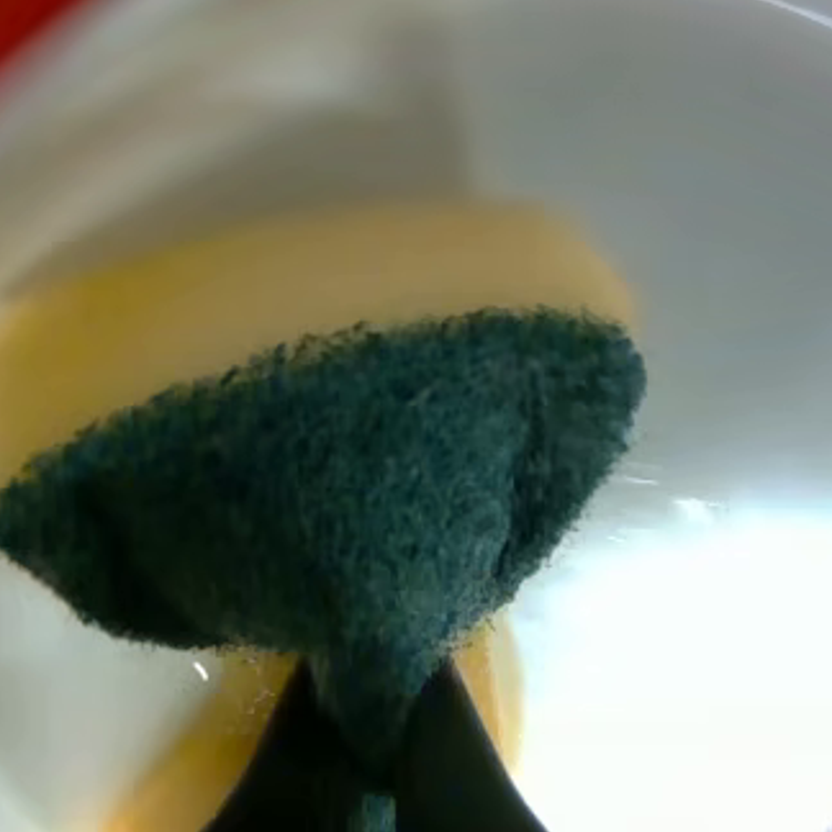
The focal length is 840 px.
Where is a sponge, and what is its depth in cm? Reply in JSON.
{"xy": [399, 299], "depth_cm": 8.8}
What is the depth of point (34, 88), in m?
0.077
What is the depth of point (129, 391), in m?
0.085
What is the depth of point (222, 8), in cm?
7.8
